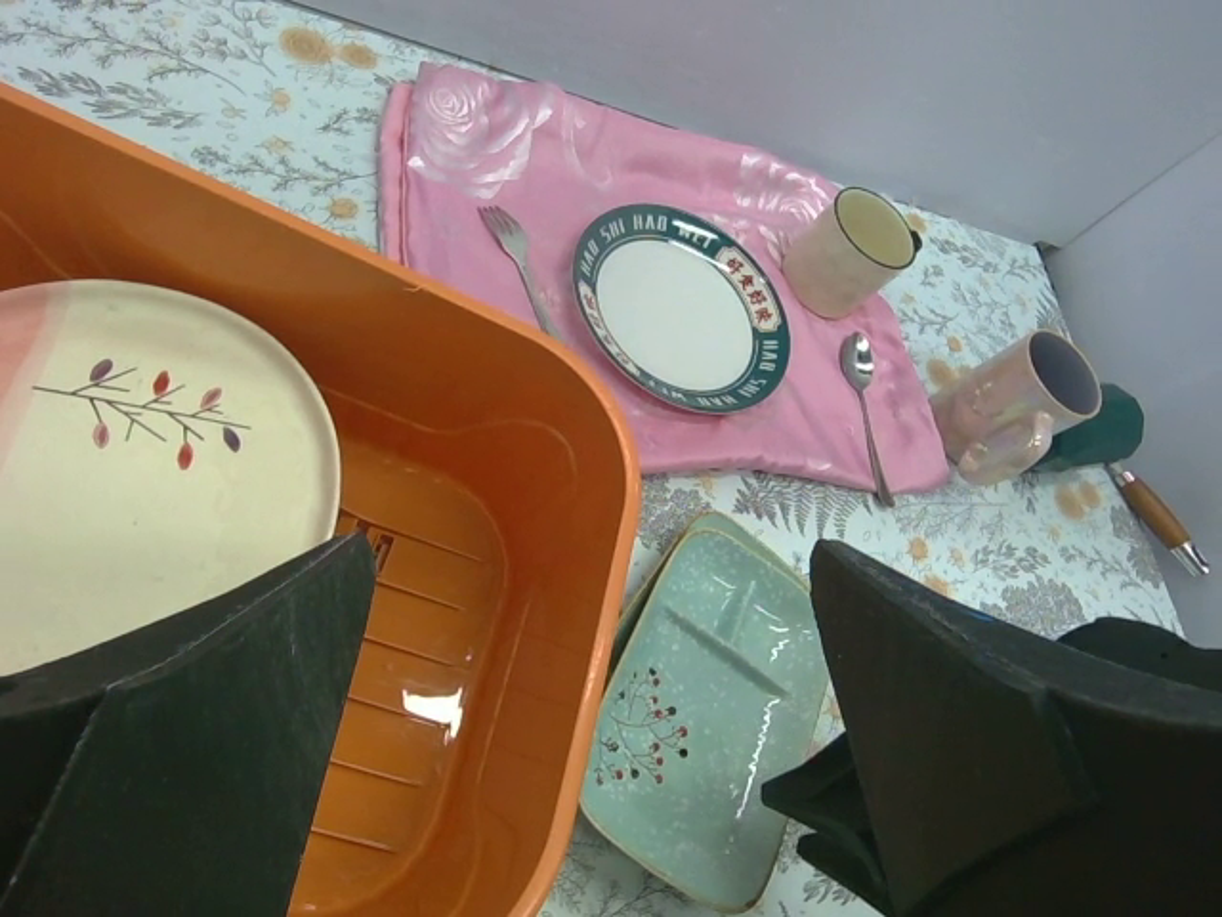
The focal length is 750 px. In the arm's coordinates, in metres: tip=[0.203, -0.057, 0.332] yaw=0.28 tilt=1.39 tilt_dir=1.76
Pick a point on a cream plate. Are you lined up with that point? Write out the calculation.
Cream plate: at (172, 449)
Spot straight below the gripper: (355, 742)
Gap right in the picture ≈ -0.108 m
Gap up in the picture ≈ 0.109 m
Picture right, in the arm's axes = (cos(yaw), sin(yaw)) = (cos(0.28), sin(0.28)) = (0.961, 0.276)
Picture up, in the arm's axes = (-sin(yaw), cos(yaw)) = (-0.276, 0.961)
Move = gap right · picture right + gap up · picture up = -0.108 · (0.961, 0.276) + 0.109 · (-0.276, 0.961) = (-0.134, 0.075) m
Goal = tip + move = (0.203, -0.057) + (-0.134, 0.075) = (0.069, 0.018) m
Distance to move = √((-0.134)² + 0.075²) = 0.154 m
Lined up (within 0.02 m)? 0.154 ≥ 0.02, so no
